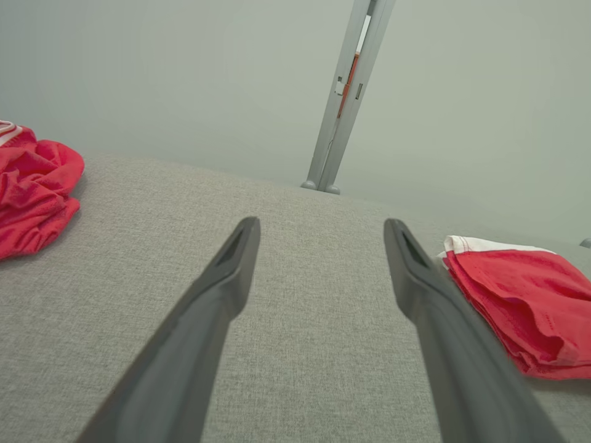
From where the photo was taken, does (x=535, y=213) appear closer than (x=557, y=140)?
No

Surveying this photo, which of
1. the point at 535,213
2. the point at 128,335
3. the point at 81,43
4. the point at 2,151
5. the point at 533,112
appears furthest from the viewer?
the point at 535,213

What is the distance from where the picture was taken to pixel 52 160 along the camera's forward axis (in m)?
0.316

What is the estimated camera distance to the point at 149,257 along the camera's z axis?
0.261 meters

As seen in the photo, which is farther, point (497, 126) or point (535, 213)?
point (535, 213)

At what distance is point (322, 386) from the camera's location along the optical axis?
0.201 meters

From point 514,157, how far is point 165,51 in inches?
35.33

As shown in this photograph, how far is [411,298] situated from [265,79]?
66.2 cm

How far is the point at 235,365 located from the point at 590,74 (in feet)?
3.302

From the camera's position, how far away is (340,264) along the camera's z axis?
302 mm

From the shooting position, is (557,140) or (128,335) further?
(557,140)

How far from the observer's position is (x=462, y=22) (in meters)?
0.595

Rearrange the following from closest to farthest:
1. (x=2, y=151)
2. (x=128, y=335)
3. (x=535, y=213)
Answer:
(x=128, y=335) < (x=2, y=151) < (x=535, y=213)

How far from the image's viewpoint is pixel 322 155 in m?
0.752

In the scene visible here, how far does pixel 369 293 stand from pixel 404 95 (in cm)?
57.0

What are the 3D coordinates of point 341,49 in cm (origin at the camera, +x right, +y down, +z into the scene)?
(9.9, -36.6, 61.9)

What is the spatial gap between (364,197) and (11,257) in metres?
0.724

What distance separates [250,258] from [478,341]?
0.062 meters

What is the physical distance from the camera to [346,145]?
2.424ft

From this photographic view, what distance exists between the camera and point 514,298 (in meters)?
0.244

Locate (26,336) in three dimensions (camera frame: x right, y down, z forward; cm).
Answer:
(-16.6, 7.1, 18.9)

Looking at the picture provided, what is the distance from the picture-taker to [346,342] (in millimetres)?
230

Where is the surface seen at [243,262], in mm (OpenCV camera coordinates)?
(-14, 12, 86)
